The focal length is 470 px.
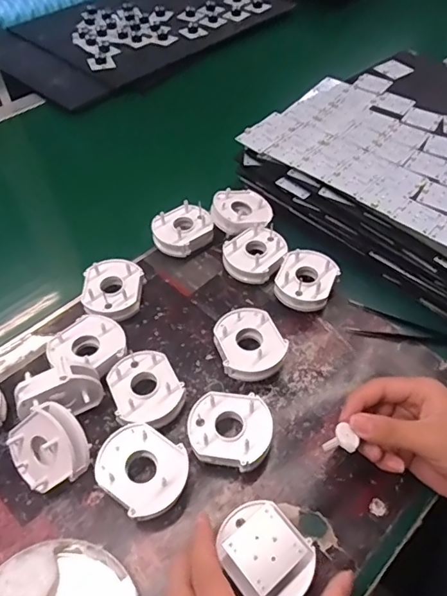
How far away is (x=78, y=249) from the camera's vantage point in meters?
1.073

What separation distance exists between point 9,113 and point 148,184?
308mm

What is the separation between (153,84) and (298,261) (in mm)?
522

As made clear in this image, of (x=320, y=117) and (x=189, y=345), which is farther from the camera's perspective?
(x=320, y=117)

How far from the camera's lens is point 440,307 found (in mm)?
496

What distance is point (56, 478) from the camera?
0.380 metres

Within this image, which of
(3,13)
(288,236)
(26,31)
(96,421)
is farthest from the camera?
(3,13)

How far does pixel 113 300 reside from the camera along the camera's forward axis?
1.599 feet

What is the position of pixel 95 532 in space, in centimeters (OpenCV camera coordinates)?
(-10.2, 18.8, 37.9)

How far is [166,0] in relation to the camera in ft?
3.338

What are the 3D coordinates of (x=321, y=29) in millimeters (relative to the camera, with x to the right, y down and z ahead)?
(228, -626, 1106)

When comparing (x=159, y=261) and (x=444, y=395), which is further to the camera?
(x=159, y=261)

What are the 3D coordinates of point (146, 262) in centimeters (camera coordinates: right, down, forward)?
(-9.1, -4.2, 55.9)

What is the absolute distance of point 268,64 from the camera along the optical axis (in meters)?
1.025

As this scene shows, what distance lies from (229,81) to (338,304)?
643 millimetres

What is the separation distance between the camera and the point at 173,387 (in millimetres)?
423

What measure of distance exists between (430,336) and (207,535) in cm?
29.7

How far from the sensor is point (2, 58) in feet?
2.954

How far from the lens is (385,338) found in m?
0.484

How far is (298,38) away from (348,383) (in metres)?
0.900

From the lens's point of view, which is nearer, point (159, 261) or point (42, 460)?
point (42, 460)

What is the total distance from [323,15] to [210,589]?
3.852 ft

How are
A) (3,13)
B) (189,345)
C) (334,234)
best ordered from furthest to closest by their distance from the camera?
(3,13), (334,234), (189,345)
